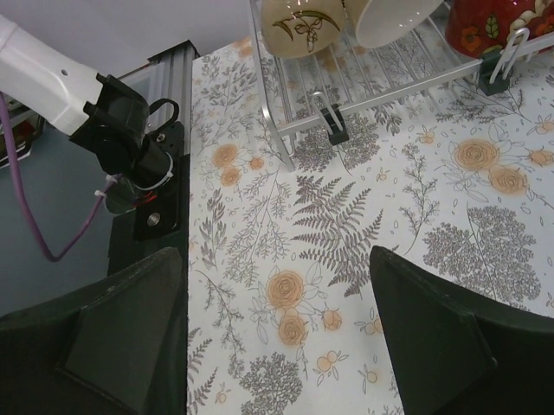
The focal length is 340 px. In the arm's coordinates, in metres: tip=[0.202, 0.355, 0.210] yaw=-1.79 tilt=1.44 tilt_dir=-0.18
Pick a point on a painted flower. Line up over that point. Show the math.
Painted flower: pixel (286, 285)
Going straight down, the gripper lands at: (348, 341)
Error right in the image ≈ -0.056 m
Error up in the image ≈ 0.058 m
Image right, in the arm's axes = (cos(yaw), sin(yaw)) = (cos(-1.79), sin(-1.79)) = (-0.217, -0.976)
Image up, in the arm's axes = (-sin(yaw), cos(yaw)) = (0.976, -0.217)
Move = error right × image right + error up × image up = -0.056 × (-0.217, -0.976) + 0.058 × (0.976, -0.217) = (0.069, 0.042) m
Goal = tip + move = (0.202, 0.355) + (0.069, 0.042) = (0.271, 0.397) m
Length of the move = √(0.069² + 0.042²) = 0.081 m
Already lined up (within 0.02 m)? 0.081 ≥ 0.02, so no
